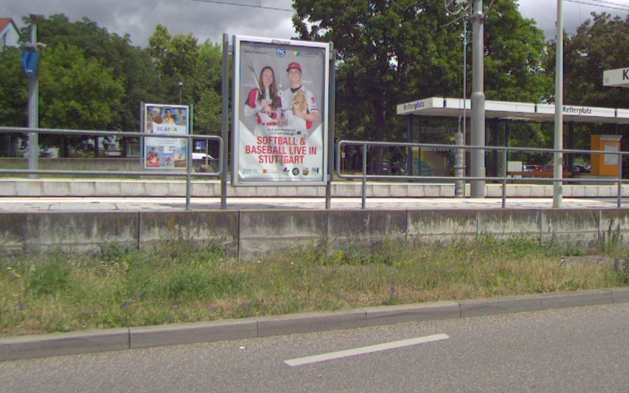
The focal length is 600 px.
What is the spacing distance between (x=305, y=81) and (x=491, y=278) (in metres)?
3.38

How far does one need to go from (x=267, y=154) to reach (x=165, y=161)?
10.9 meters

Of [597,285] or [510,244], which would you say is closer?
[597,285]

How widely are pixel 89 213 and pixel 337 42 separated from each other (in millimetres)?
22543

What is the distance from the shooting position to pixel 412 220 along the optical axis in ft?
27.8

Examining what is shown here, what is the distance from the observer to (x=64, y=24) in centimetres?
4731

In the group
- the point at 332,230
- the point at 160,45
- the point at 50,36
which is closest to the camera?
the point at 332,230

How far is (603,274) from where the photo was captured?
23.4 ft

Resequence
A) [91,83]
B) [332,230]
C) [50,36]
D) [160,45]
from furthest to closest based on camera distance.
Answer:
[160,45] > [50,36] > [91,83] > [332,230]

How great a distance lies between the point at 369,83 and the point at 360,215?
21.8 meters

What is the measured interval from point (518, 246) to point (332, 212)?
3020 millimetres

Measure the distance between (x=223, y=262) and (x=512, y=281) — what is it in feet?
11.2

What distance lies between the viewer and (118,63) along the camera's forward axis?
43.7 m

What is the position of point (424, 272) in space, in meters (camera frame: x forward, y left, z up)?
(6.74, -1.23, -0.81)

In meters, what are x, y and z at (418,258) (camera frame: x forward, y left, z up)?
(7.33, -1.26, -0.73)

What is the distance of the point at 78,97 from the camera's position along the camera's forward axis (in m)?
36.5

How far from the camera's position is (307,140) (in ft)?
26.1

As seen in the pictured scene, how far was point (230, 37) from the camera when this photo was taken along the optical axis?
745 centimetres

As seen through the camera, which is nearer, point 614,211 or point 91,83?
point 614,211

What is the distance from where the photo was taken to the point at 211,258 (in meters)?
7.24

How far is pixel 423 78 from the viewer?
29655mm

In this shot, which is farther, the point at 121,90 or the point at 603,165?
the point at 121,90

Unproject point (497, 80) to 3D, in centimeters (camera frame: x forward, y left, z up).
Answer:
(2979, -924, 561)
